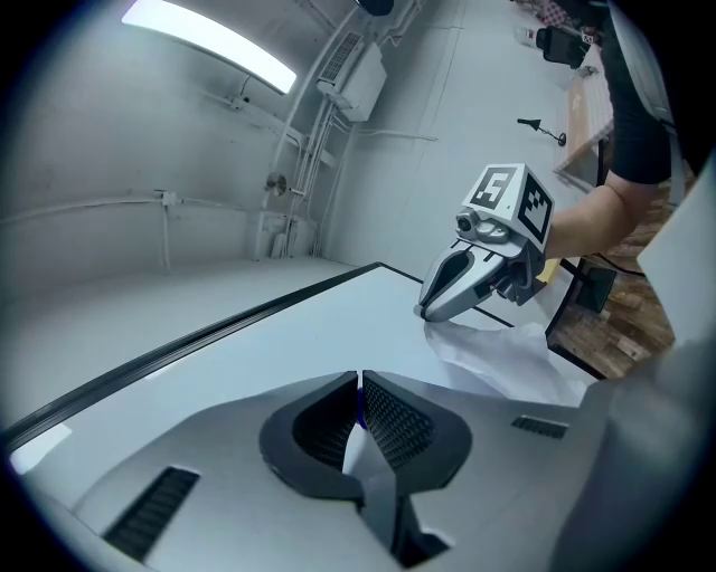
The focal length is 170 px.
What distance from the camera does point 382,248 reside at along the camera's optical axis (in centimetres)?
192.9

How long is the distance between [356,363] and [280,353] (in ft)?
0.222

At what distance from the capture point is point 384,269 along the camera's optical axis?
433 millimetres

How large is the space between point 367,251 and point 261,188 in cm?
132.6

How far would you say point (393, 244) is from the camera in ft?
6.115

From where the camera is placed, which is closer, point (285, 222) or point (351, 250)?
point (285, 222)

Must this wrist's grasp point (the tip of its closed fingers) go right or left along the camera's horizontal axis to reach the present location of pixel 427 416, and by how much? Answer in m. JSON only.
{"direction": "right", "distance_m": 0.020}

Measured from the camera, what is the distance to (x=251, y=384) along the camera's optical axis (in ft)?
0.330

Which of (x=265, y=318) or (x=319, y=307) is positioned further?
(x=319, y=307)

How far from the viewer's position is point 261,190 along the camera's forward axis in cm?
133.0

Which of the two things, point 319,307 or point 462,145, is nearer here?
point 319,307

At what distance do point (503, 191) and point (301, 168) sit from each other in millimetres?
1951

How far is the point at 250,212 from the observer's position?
4.178 ft

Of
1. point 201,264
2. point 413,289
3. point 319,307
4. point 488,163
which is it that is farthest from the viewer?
point 488,163

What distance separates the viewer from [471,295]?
0.157 metres

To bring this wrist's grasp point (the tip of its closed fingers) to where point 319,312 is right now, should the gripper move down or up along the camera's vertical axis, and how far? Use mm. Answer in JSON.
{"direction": "up", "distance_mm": 24}

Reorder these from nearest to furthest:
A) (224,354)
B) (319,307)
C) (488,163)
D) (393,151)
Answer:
(224,354) < (319,307) < (488,163) < (393,151)

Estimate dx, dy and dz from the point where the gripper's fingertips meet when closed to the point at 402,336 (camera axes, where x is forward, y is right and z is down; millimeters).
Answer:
(87, 46, 6)

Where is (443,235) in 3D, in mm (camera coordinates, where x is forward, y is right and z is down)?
(1612, 892, -554)

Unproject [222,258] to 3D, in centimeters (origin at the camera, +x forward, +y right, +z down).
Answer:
(121.2, -115.9, -25.4)

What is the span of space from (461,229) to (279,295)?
107.5cm

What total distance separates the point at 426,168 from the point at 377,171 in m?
0.567

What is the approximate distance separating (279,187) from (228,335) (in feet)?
4.628

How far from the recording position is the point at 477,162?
4.249ft

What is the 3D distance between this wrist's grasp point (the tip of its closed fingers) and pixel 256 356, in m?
0.093

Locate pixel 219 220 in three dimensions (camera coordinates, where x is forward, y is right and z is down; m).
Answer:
(1.069, -1.089, -0.536)

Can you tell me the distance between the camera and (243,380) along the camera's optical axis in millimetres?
101
